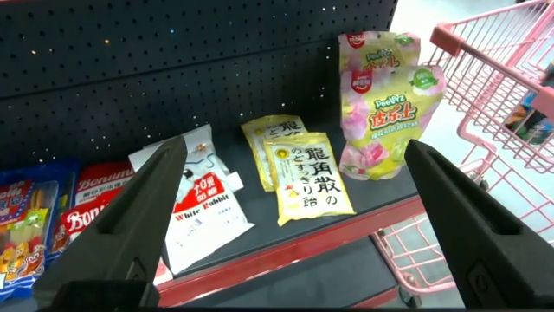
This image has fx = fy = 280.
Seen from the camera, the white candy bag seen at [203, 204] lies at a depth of 0.461m.
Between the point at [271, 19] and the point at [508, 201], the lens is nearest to the point at [271, 19].
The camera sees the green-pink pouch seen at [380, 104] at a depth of 0.456m.
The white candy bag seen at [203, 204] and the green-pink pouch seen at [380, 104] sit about 0.326m from each other.
